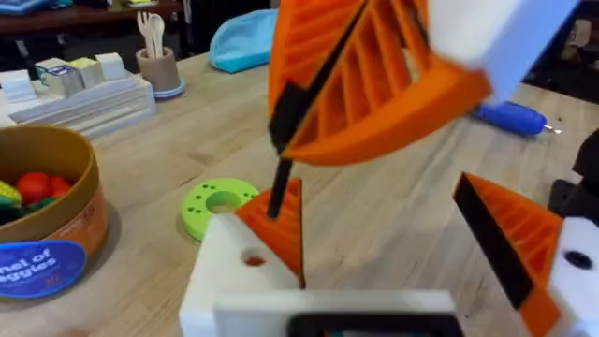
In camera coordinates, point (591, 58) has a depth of 1548 millimetres.
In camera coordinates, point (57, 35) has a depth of 1224 millimetres.
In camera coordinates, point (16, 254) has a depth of 242 millimetres.
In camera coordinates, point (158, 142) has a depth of 483 millimetres.
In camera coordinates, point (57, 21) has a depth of 1186 millimetres.
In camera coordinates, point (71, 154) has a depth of 332 millimetres.
